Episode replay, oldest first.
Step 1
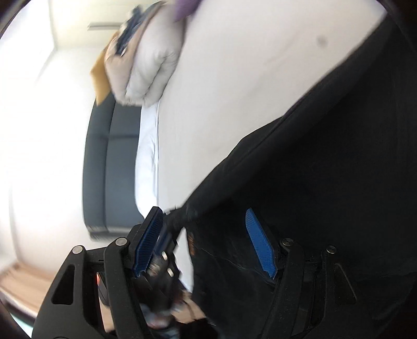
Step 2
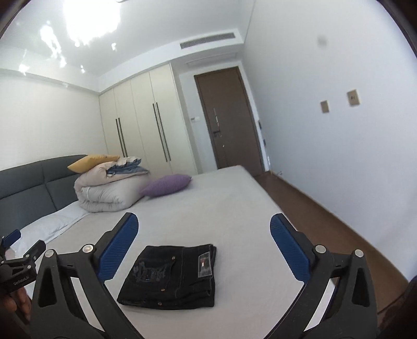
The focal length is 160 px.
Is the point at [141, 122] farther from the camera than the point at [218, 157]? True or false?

false

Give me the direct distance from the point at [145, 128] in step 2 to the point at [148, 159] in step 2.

57.6 centimetres

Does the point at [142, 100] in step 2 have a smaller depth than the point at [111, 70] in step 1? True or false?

false

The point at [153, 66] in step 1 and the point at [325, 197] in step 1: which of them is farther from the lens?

the point at [153, 66] in step 1

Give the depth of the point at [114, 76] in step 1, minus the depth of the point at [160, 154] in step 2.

-216.9 centimetres

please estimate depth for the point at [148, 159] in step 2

287.5 centimetres

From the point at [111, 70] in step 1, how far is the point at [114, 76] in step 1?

4.9 centimetres

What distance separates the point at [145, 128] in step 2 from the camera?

276.9 centimetres

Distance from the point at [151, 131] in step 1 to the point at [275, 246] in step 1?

119.0 centimetres

